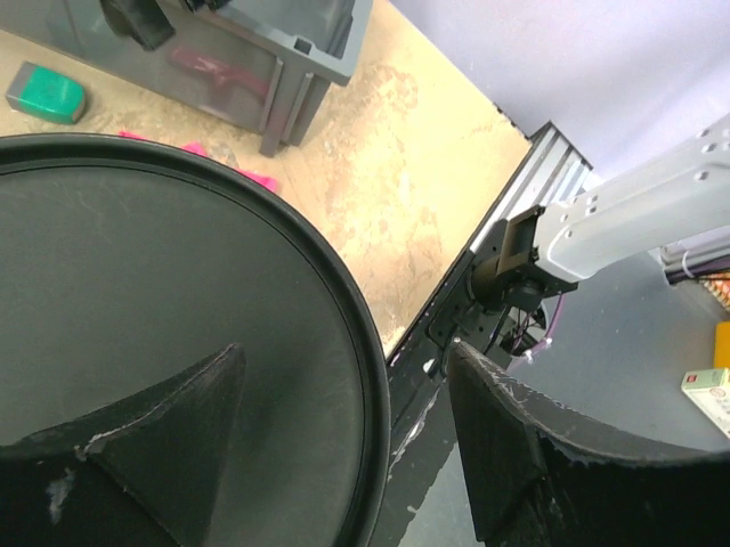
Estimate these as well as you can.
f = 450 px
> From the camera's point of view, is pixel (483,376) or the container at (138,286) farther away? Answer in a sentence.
As for the container at (138,286) and pixel (483,376), the farther away is the container at (138,286).
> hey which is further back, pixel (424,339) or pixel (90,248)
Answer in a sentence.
As for pixel (424,339) and pixel (90,248), the farther away is pixel (424,339).
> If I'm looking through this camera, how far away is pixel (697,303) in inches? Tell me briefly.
The camera's distance to pixel (697,303) comes out to 27.7 inches.
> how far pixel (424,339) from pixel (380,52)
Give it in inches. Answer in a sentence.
Measured in 3D, the distance from pixel (424,339) to pixel (380,52) is 15.1 inches.
